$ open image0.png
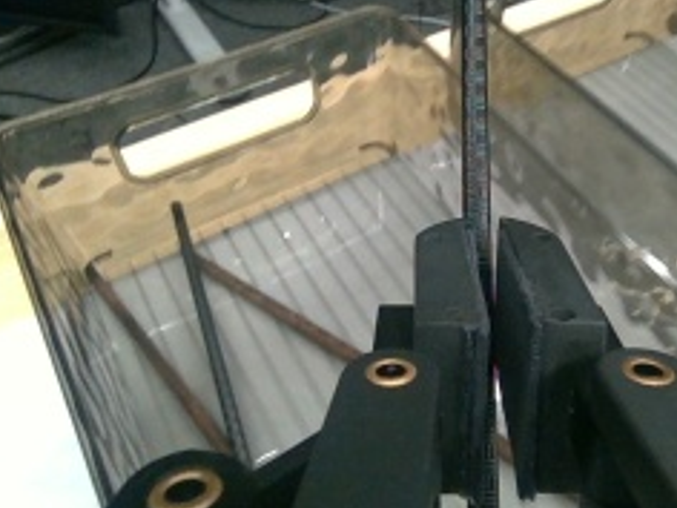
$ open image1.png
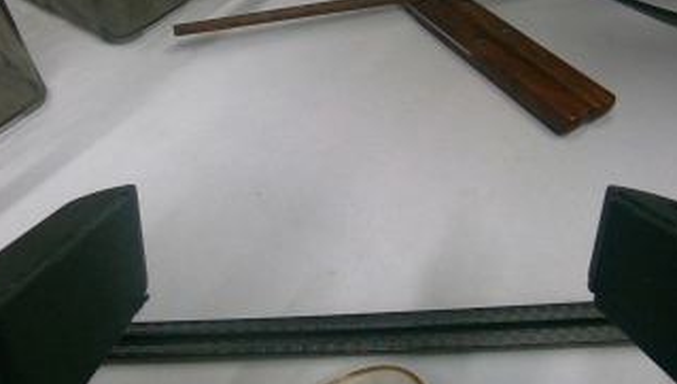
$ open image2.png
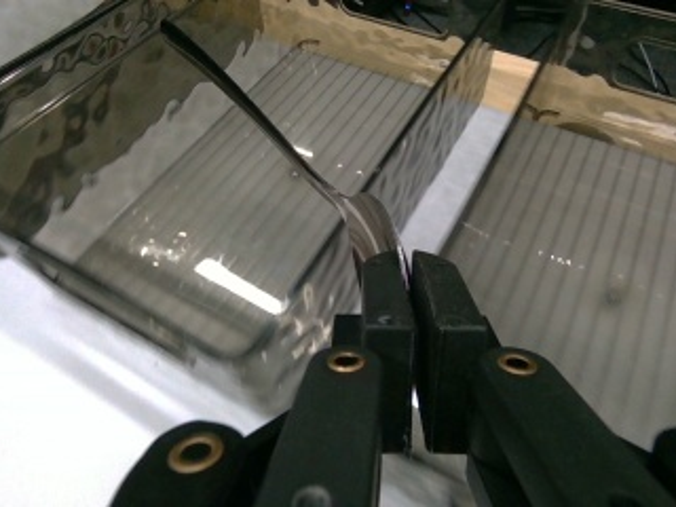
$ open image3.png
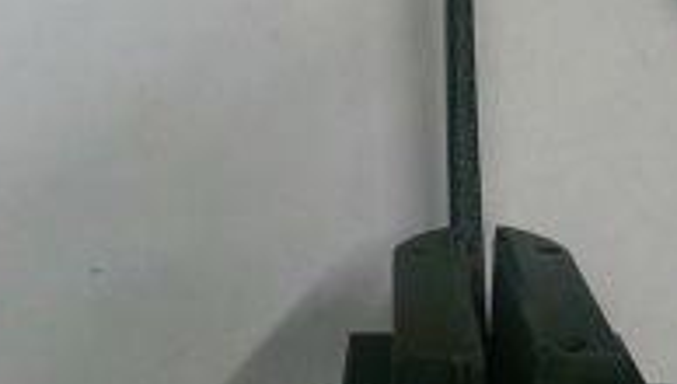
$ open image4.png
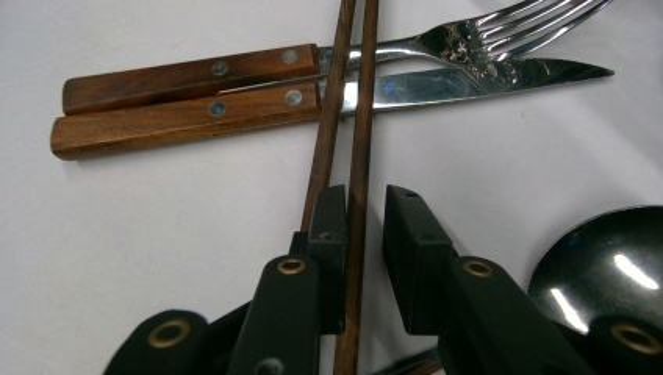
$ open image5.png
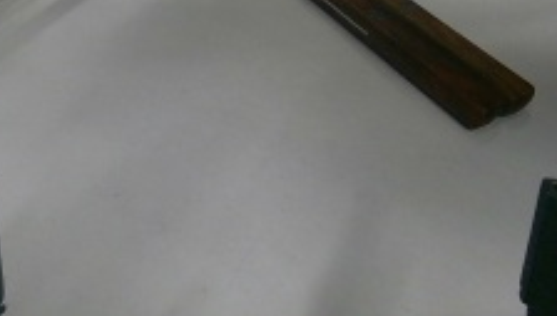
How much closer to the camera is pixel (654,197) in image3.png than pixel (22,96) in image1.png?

3.8 centimetres

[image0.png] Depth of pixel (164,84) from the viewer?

23.7 centimetres

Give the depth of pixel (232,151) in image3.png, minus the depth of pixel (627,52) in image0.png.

-21.3 centimetres

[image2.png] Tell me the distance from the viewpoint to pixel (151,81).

26.3 centimetres

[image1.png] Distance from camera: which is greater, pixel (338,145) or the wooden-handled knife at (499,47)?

The wooden-handled knife at (499,47)

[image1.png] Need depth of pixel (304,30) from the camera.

22.3 centimetres

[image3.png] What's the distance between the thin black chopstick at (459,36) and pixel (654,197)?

4.6 centimetres

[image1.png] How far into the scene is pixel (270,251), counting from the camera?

15.1 centimetres

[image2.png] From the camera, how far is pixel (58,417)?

20.9 centimetres

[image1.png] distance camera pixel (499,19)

22.7 centimetres

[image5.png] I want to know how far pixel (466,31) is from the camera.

25.0 centimetres

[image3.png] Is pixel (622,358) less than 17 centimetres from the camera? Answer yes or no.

Yes

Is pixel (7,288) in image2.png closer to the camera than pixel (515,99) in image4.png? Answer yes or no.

No

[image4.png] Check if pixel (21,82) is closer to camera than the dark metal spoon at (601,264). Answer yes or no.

No

